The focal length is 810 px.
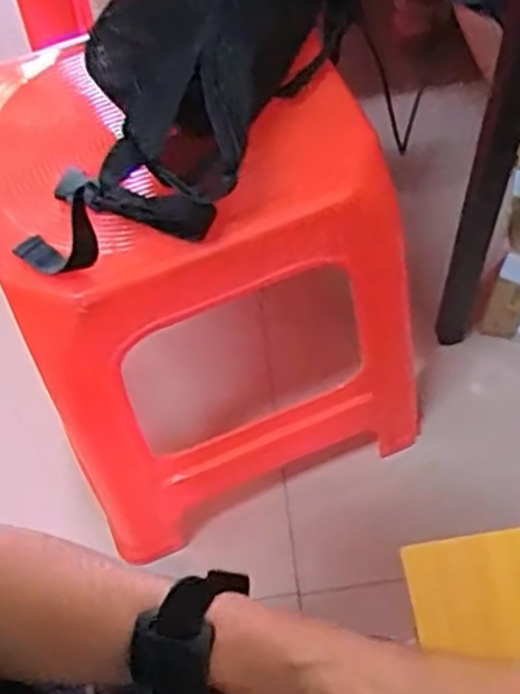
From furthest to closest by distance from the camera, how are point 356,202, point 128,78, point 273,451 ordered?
point 273,451 > point 356,202 > point 128,78

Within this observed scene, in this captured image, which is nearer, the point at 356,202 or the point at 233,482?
the point at 356,202

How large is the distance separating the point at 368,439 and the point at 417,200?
1.118ft

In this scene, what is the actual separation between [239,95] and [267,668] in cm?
43.0

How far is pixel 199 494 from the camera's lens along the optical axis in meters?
0.856

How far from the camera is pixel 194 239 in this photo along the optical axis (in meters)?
0.599

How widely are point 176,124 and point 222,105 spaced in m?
0.037

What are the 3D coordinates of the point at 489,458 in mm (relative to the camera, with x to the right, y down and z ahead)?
(322, 156, 1108)

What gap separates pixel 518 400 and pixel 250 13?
2.175 ft

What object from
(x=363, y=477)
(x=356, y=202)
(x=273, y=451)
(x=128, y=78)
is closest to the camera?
(x=128, y=78)

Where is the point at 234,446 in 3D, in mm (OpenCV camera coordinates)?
(-25, 104, 834)

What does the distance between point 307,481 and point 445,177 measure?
450mm

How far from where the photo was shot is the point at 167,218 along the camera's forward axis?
0.592 metres

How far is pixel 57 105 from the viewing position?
0.688 m

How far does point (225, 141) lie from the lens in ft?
2.103

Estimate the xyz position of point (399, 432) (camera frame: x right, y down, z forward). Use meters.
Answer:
(0.170, 0.104, 0.968)

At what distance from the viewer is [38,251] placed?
0.599 meters

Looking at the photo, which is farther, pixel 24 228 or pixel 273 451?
pixel 273 451

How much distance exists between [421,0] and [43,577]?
0.960m

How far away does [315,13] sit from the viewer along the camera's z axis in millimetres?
697

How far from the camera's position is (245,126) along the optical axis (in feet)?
2.087

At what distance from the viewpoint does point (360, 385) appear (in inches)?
33.36

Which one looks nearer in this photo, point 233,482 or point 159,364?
point 233,482
